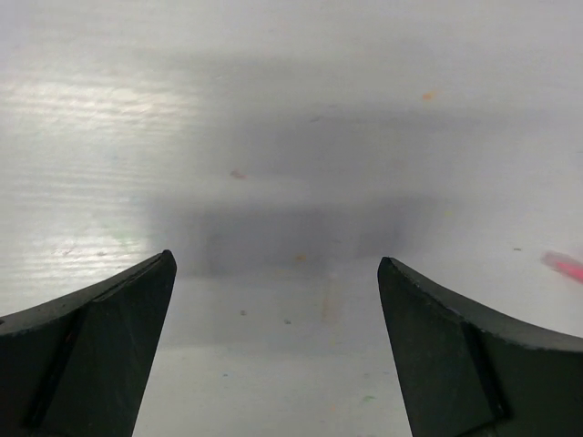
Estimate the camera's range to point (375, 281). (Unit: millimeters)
Approximately 208 mm.
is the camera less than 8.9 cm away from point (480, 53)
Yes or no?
No
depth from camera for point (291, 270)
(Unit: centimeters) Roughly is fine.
Approximately 20 cm.
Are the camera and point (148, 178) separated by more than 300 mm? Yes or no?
No
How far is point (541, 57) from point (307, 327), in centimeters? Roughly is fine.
Close to 20 cm.
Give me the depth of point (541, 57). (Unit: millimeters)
195 mm or so.
